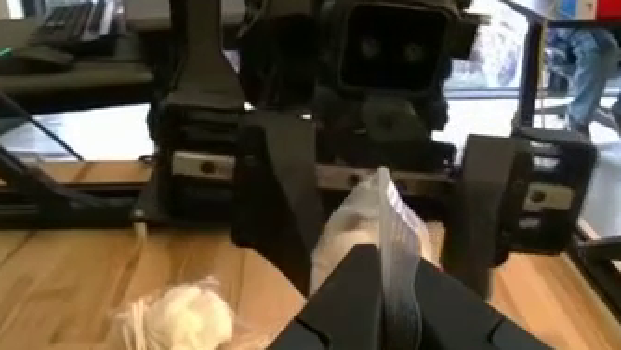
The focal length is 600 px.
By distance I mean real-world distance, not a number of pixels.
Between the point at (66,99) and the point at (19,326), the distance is 515 mm.
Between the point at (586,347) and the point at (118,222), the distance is 451 mm.
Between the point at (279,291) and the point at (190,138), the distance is 294 mm.
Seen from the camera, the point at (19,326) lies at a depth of 487 mm.
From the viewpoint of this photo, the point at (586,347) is 446 mm away.
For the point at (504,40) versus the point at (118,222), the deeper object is the point at (504,40).
